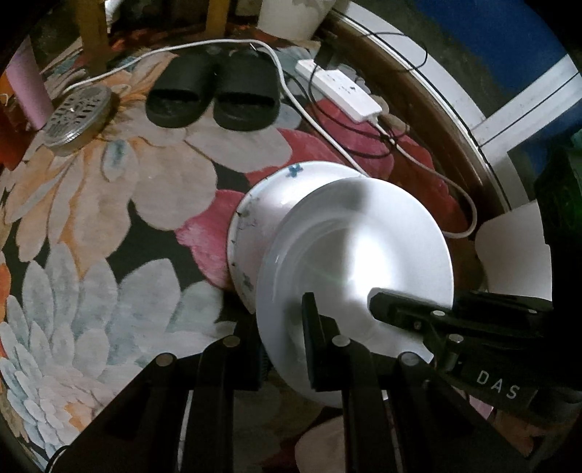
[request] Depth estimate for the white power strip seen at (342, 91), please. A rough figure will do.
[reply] ~34 cm
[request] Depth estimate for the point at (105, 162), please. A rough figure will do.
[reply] ~21 cm
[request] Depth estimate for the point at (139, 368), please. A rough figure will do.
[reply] ~17 cm
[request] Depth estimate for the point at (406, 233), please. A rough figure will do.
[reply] ~12 cm
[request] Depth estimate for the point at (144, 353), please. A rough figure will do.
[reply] ~17 cm
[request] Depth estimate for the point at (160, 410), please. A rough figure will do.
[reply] ~4 cm
